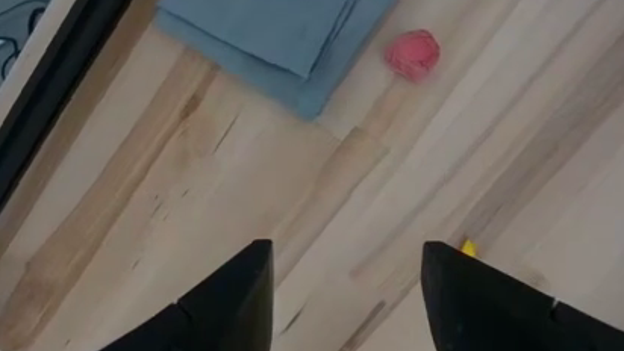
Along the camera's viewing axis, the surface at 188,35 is 28.8 cm out.
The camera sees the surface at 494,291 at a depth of 7.9 cm.
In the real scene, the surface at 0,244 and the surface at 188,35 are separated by 19.4 cm, point to point.
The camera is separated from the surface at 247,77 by 29.1 cm.
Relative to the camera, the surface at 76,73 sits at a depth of 29.7 cm.
